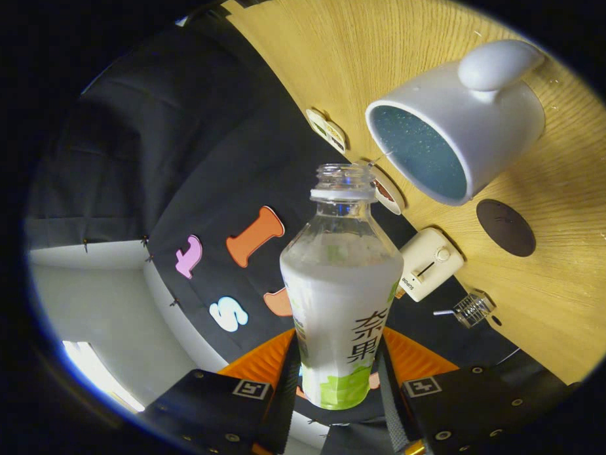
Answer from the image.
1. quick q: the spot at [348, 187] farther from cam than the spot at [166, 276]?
no
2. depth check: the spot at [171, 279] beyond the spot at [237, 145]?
yes
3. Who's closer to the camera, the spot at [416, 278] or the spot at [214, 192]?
the spot at [416, 278]
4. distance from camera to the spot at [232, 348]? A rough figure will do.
97 centimetres
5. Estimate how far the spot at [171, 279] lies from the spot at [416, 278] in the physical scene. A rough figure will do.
142 centimetres
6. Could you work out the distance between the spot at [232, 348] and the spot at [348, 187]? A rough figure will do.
126 centimetres
